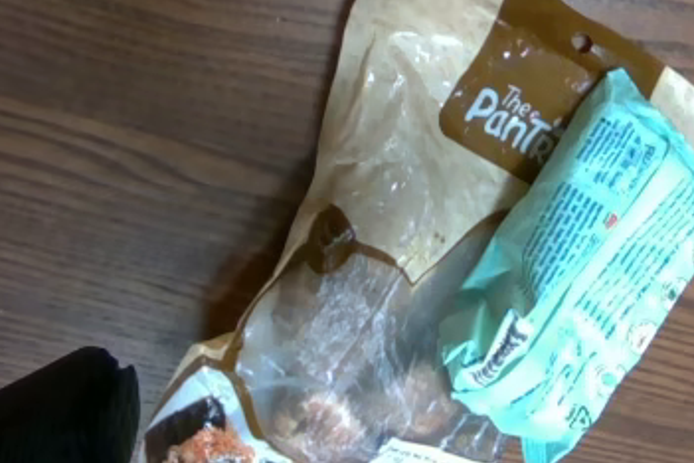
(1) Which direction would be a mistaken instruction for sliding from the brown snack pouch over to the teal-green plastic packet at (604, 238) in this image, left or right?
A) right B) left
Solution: B) left
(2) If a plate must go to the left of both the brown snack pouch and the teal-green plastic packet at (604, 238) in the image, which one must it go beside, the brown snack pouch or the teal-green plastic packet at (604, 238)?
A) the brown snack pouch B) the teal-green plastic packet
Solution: A) the brown snack pouch
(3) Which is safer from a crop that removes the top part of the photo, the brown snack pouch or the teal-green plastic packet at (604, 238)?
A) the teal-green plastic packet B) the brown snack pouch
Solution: A) the teal-green plastic packet
